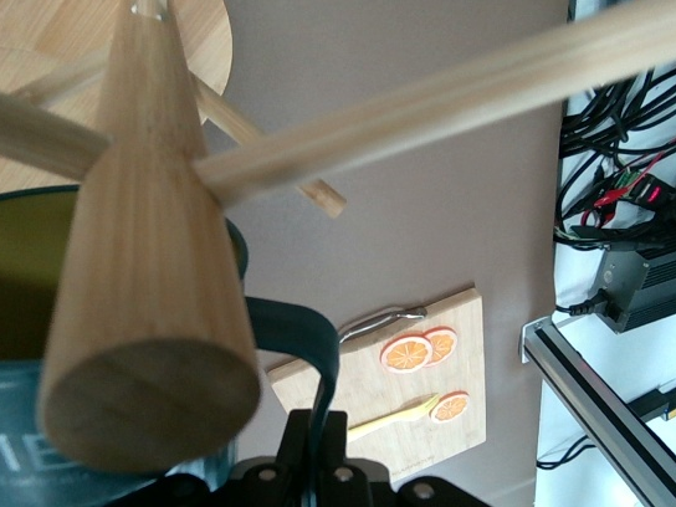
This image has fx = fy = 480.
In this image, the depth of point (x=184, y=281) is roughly 5.7 cm.
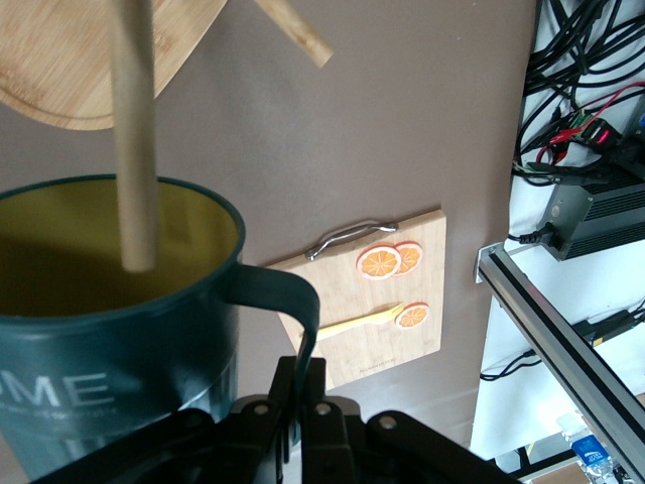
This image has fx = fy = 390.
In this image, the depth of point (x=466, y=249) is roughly 55.6 cm.
